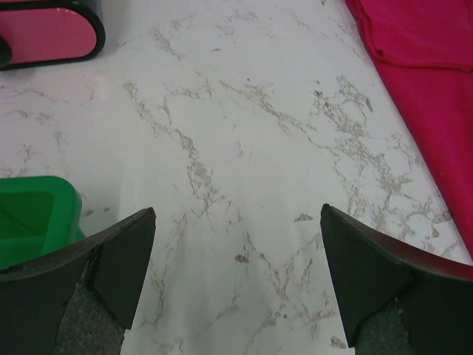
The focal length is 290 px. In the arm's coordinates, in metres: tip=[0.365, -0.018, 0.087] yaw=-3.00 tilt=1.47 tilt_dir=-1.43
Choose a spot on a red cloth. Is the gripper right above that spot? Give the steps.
Red cloth: pixel (417, 41)
Going straight down, the gripper lands at: (231, 263)
Error right in the image ≈ 0.228 m
Error up in the image ≈ 0.277 m
Image right, in the arm's axes = (cos(yaw), sin(yaw)) = (cos(-3.00), sin(-3.00)) = (-0.990, -0.141)
Image up, in the arm's axes = (-sin(yaw), cos(yaw)) = (0.141, -0.990)
Move = error right × image right + error up × image up = 0.228 × (-0.990, -0.141) + 0.277 × (0.141, -0.990) = (-0.187, -0.306) m
Goal = tip + move = (0.365, -0.018) + (-0.187, -0.306) = (0.178, -0.324) m
Distance to move = √((-0.187)² + (-0.306)²) = 0.359 m
Lined up (within 0.02 m)? 0.359 ≥ 0.02, so no
